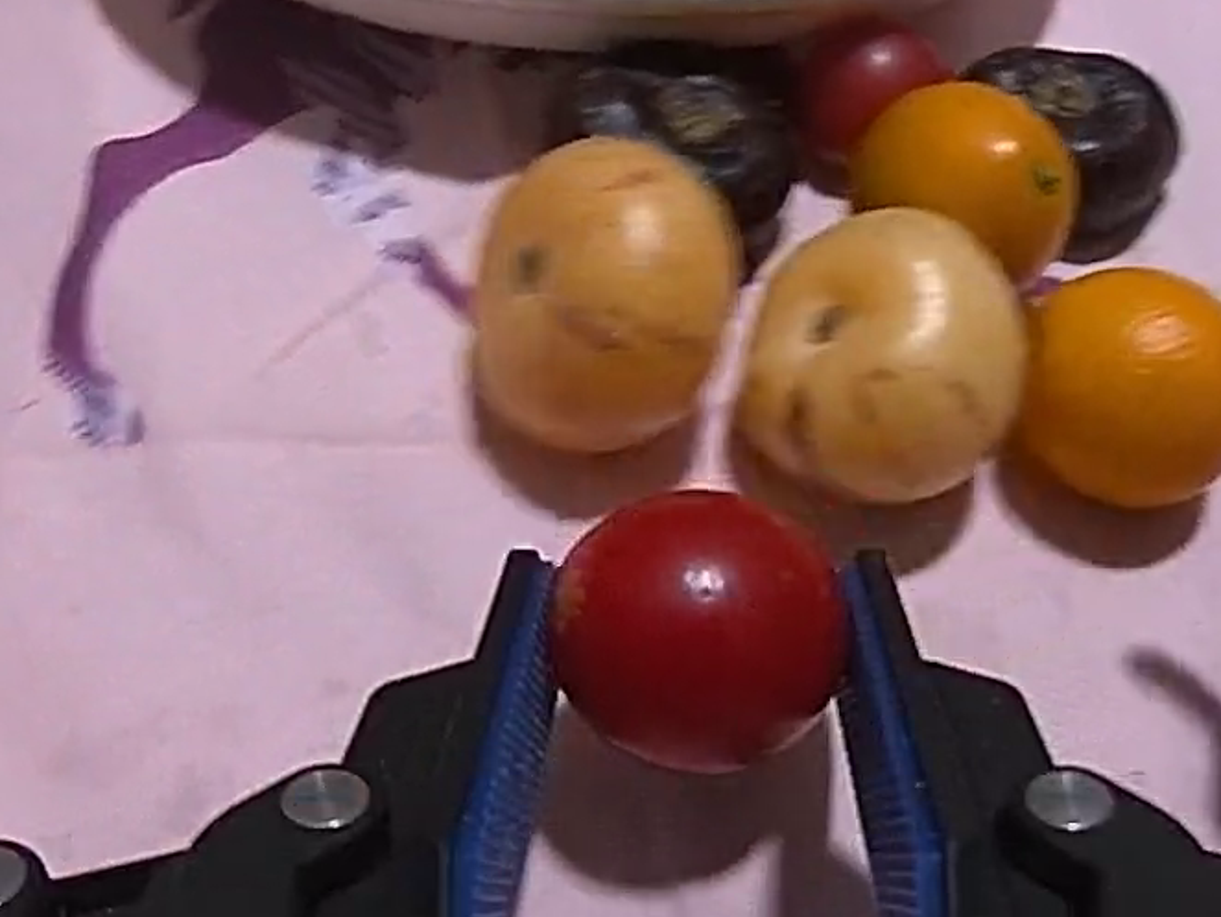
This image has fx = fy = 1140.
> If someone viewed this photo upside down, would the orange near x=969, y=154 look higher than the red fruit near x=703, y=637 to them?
No.
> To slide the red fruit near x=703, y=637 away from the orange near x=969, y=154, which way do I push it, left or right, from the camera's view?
Left.
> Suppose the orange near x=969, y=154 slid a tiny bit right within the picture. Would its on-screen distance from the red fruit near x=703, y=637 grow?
Yes.
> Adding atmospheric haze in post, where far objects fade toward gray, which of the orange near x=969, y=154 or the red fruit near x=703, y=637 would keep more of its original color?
The red fruit.
